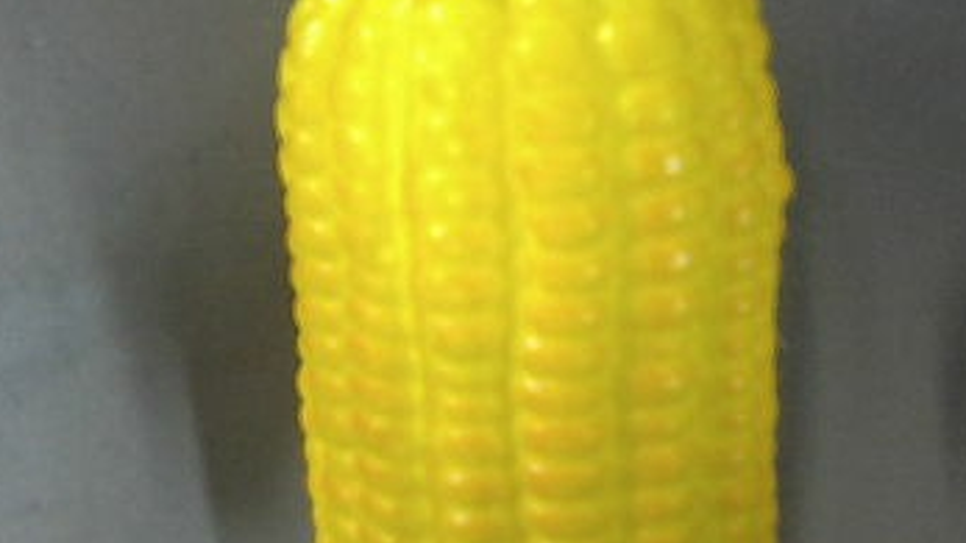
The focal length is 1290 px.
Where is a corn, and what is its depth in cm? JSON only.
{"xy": [533, 143], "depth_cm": 11.6}
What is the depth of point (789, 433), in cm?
17.4
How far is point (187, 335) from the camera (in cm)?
16.1
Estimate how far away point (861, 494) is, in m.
0.18
